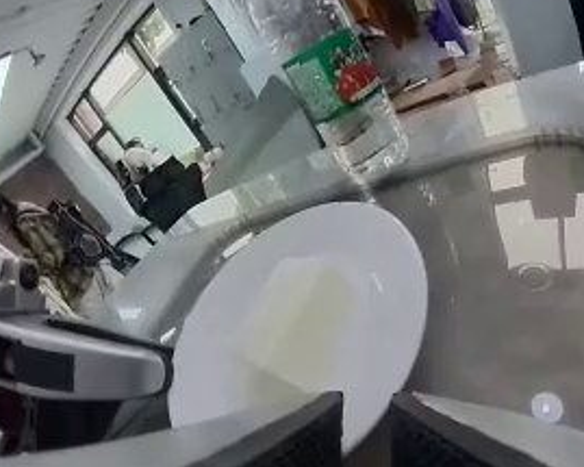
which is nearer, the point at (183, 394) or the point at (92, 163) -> point at (183, 394)
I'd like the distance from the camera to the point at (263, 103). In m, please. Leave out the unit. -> 2.77
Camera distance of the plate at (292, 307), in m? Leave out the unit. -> 0.19
